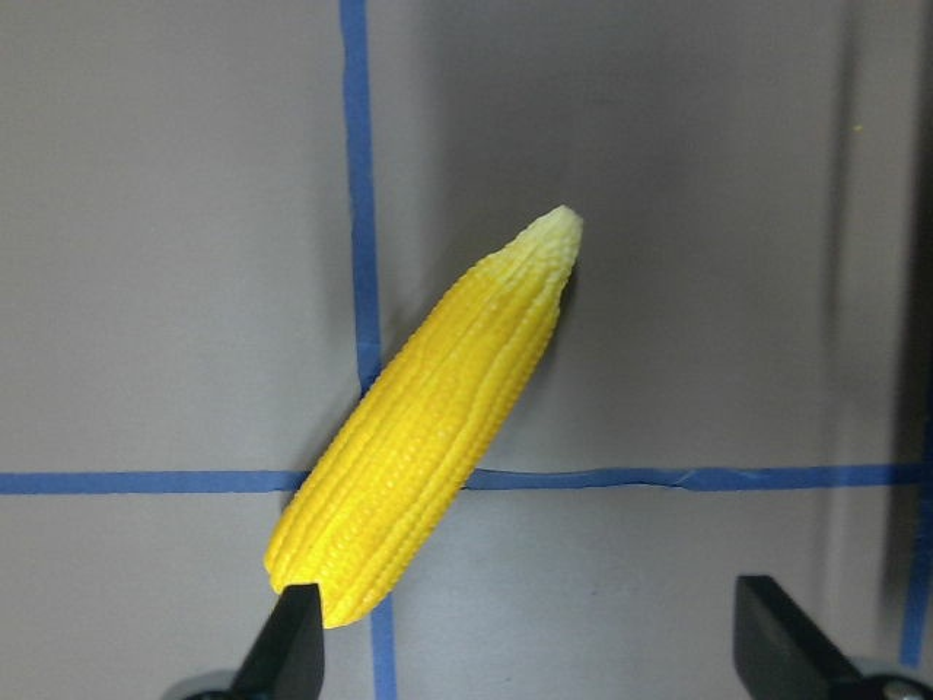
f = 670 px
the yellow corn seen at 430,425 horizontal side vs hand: Left.
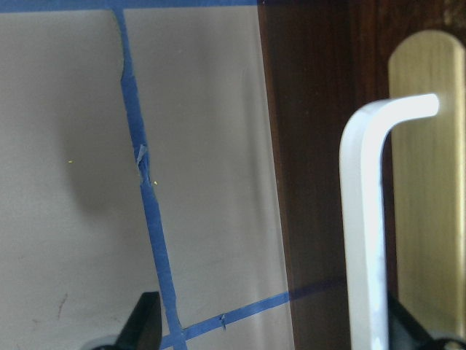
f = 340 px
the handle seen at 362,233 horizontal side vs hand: Right.
